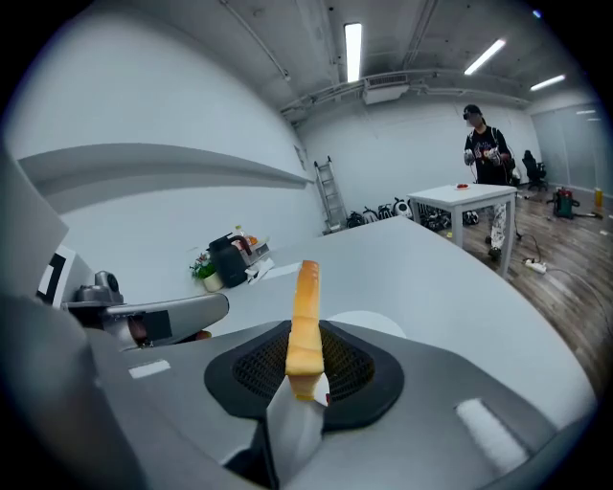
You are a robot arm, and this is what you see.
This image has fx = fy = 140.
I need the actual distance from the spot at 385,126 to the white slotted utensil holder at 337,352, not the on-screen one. I don't see a white slotted utensil holder.
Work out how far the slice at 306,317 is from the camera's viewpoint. ~0.104 m
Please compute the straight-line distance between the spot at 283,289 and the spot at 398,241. ~0.281 m
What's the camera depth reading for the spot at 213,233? ~0.528 m
